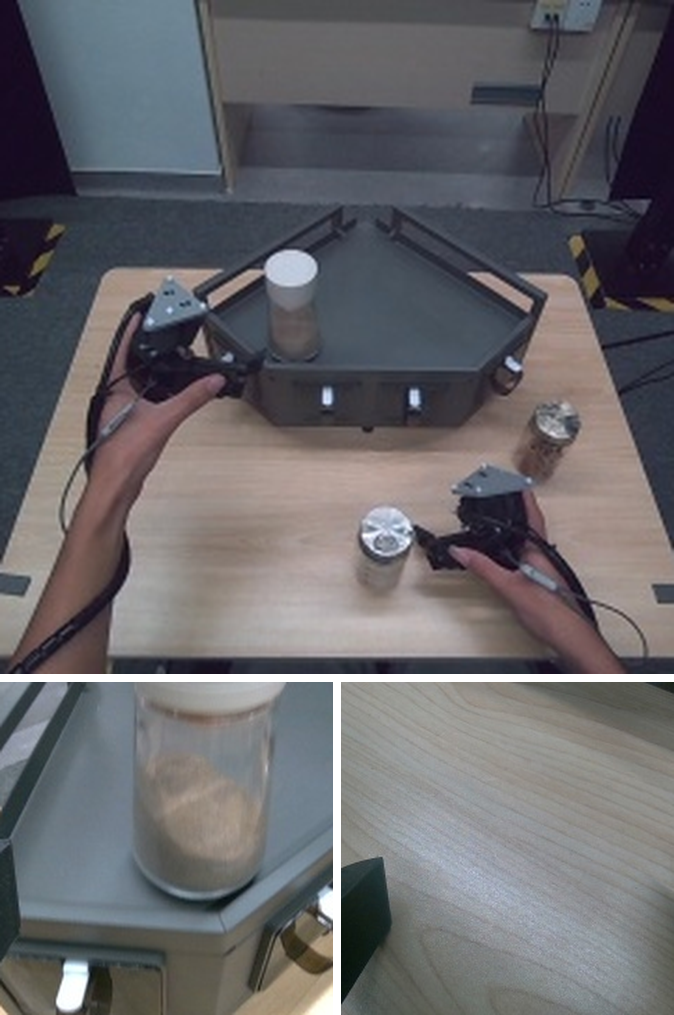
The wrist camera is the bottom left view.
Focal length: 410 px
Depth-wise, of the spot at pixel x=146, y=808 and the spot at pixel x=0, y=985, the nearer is the spot at pixel x=146, y=808.
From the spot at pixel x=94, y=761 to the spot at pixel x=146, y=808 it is 0.118 m.
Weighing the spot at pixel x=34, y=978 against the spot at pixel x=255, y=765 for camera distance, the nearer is the spot at pixel x=255, y=765.
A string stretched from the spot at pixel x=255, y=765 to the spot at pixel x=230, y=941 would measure 0.071 m.
